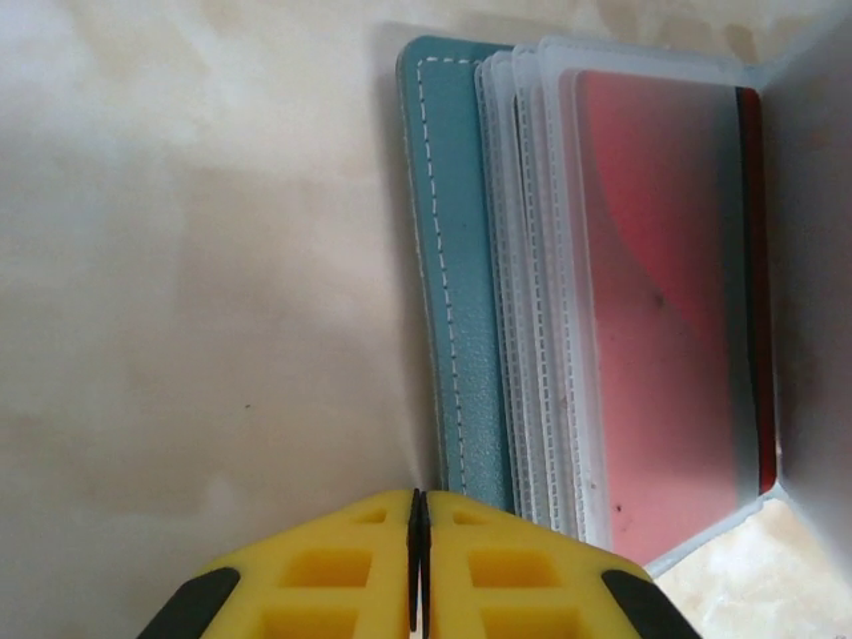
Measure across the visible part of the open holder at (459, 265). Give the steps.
True size ≈ 10.4 cm
Edge pixels: (624, 45), (663, 567)
Apparent size = sqrt((663 - 624)^2 + (567 - 45)^2) = 523 px
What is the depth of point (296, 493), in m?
0.087
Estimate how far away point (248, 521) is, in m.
0.084
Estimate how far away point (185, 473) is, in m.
0.080
